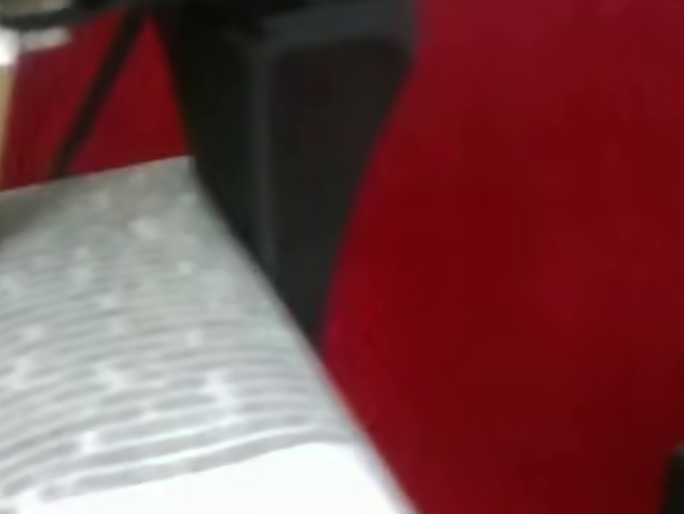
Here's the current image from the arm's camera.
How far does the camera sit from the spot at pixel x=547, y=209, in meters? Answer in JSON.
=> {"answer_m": 0.509}
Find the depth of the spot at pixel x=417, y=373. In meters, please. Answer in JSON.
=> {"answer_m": 0.466}
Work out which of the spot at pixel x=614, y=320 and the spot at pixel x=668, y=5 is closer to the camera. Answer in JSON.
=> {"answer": "spot at pixel x=614, y=320"}
